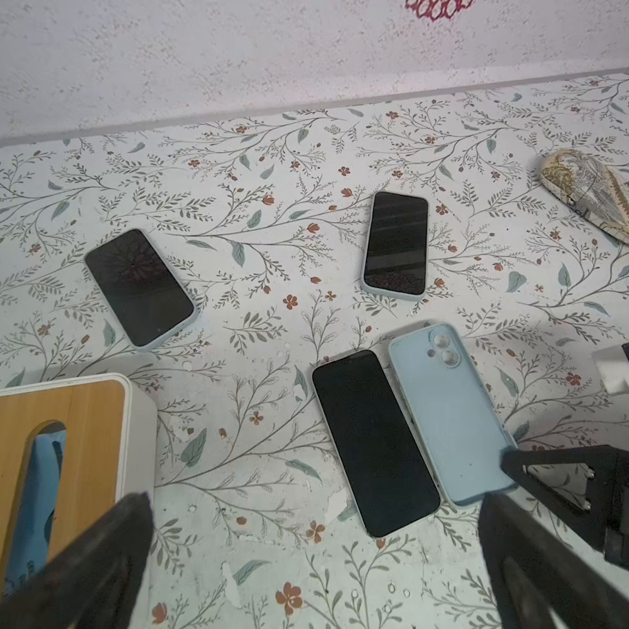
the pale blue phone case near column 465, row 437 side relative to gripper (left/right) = right
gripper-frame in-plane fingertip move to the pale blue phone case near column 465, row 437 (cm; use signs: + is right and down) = [13.4, 15.7]
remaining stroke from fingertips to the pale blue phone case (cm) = 17.8
